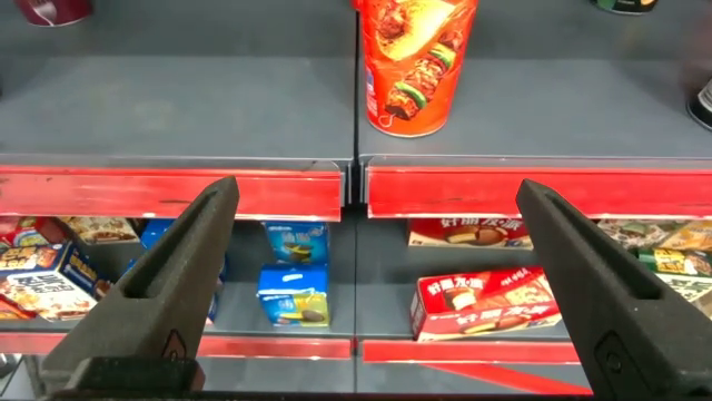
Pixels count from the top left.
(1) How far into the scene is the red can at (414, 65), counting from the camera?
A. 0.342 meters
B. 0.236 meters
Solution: B. 0.236 meters
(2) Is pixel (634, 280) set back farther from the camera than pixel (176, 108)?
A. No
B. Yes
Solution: A. No
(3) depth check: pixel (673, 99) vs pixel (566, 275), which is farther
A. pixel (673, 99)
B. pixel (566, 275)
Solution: A. pixel (673, 99)
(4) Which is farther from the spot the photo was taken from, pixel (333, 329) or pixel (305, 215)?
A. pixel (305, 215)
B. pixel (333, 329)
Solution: B. pixel (333, 329)
